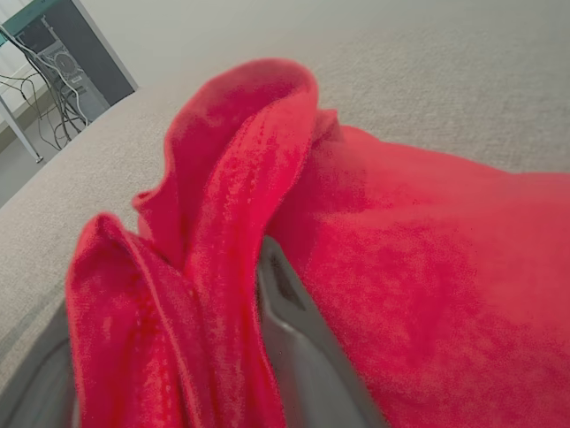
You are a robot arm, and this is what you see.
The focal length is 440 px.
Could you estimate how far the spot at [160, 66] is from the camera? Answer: Estimated at 31.4 inches.
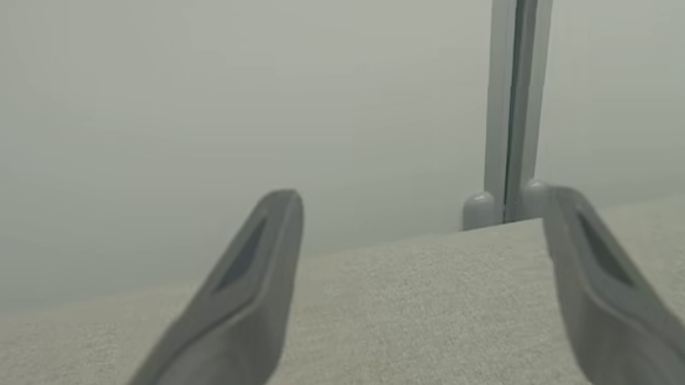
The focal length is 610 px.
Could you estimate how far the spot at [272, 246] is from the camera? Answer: Estimated at 3.6 inches.
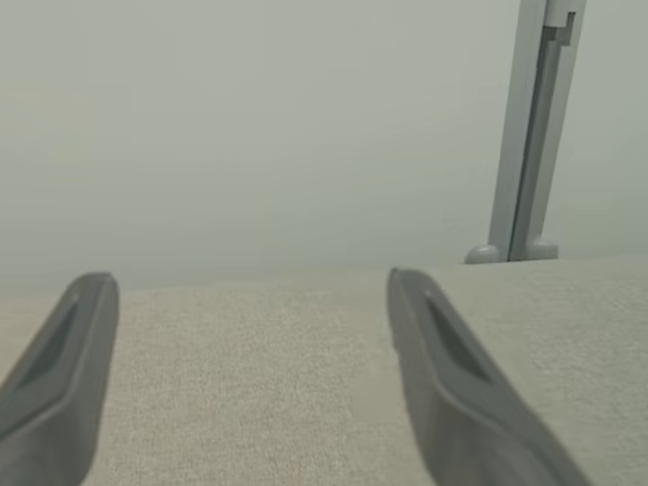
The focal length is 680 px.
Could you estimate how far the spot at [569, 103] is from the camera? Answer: Estimated at 30.5 inches.
